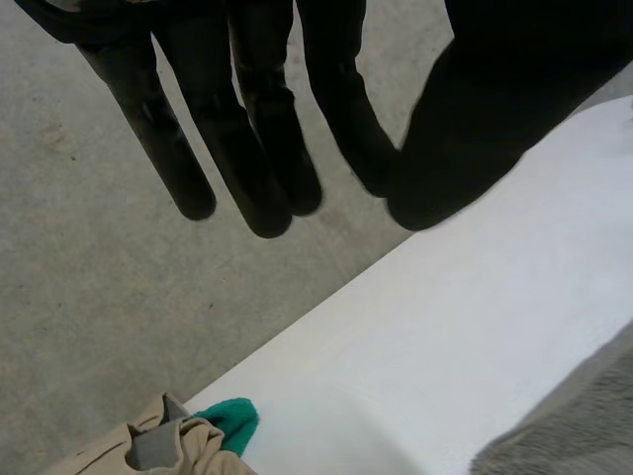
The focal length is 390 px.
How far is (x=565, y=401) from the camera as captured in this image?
0.254 meters

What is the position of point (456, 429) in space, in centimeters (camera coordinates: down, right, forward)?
(13.8, 10.1, 28.1)

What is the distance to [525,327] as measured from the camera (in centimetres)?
33.4

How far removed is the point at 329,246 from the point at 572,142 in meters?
0.470

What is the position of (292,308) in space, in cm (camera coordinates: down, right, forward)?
(11.0, -4.1, 63.3)

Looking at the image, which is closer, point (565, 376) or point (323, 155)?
point (565, 376)

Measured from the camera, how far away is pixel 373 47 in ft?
2.159

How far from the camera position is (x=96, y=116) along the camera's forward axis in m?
0.523

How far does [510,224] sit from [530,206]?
0.048m

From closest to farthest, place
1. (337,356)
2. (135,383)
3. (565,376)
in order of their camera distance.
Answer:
(565,376), (337,356), (135,383)

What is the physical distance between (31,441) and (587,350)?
657mm

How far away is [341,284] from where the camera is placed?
0.661m

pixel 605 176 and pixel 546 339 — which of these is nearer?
pixel 546 339

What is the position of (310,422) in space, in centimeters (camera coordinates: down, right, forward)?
(17.6, -0.7, 37.6)

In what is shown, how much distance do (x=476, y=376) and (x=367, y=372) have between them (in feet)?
0.386

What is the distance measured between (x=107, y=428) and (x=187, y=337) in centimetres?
16.5

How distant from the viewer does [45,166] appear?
1.662ft

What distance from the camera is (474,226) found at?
22.95 inches

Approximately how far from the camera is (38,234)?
0.508m

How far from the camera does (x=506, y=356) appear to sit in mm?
316

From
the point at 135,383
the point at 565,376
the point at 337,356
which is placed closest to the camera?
the point at 565,376

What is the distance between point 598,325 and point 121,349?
1.852ft
